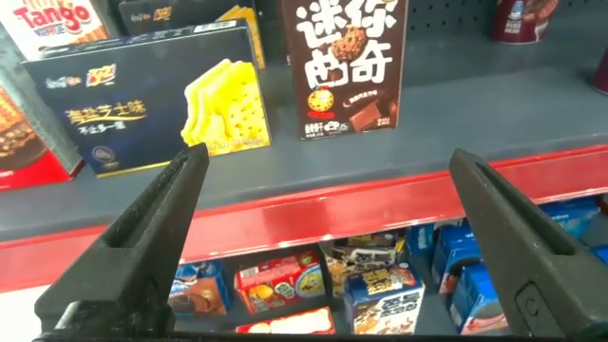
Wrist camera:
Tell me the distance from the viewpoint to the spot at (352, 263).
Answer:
Maybe 53.2 centimeters.
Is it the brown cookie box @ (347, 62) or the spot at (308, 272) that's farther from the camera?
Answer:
Farther: the spot at (308, 272)
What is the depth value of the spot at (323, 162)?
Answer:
26.8 centimeters.
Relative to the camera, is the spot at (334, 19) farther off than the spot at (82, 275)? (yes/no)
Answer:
yes
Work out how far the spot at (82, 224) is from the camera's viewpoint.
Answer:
The camera is 24.2 centimeters from the spot at (82, 224).
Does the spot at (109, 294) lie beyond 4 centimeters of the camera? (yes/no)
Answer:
yes
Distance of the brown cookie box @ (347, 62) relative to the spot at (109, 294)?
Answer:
Just about 23.2 centimeters.
